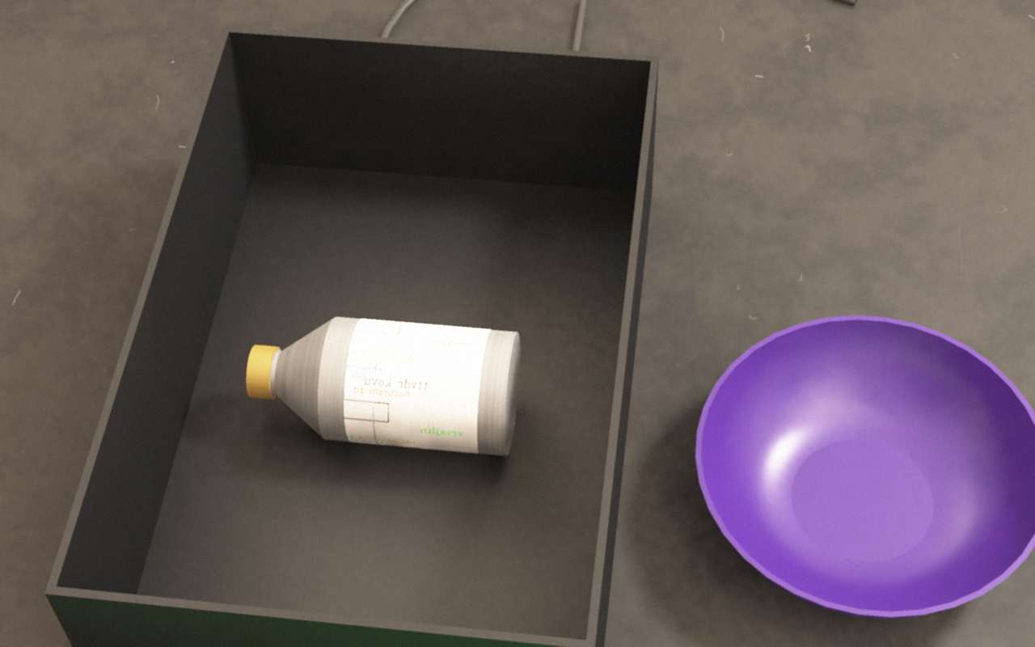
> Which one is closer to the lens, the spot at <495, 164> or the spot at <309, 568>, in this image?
spot at <309, 568>
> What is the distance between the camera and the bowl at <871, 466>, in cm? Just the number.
99.7
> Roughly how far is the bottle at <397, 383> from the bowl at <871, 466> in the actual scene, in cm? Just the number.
27.1
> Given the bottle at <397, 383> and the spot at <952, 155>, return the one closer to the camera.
bottle at <397, 383>
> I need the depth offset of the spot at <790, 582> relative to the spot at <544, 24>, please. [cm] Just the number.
-28.9
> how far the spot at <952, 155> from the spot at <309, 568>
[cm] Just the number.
49.2
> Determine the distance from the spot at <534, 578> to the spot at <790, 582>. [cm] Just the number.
13.8
